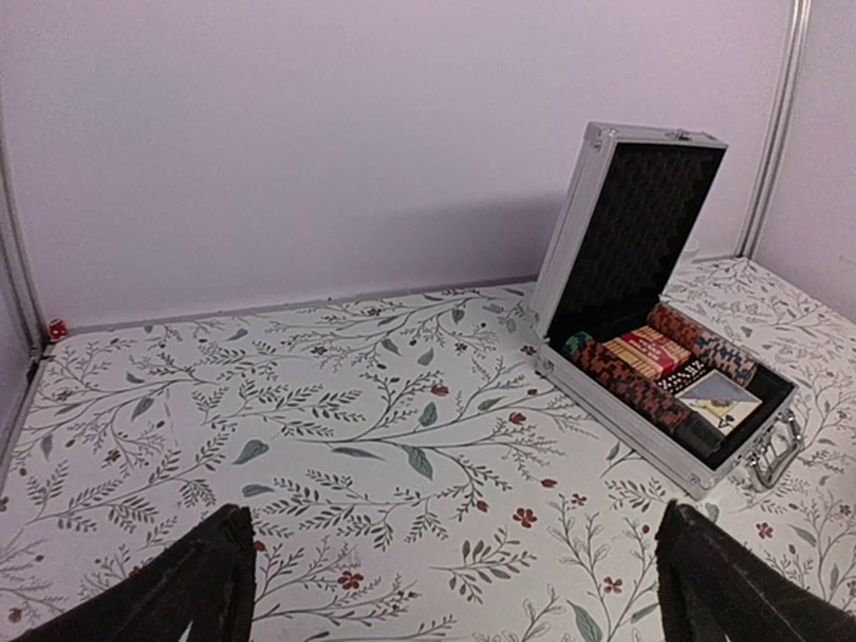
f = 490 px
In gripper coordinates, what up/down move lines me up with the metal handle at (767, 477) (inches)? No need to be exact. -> down 8
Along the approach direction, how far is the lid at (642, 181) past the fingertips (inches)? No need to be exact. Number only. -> 13
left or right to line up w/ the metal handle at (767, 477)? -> right
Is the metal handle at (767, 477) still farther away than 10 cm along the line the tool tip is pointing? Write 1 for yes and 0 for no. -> 1
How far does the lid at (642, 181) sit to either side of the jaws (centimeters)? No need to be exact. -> right 16
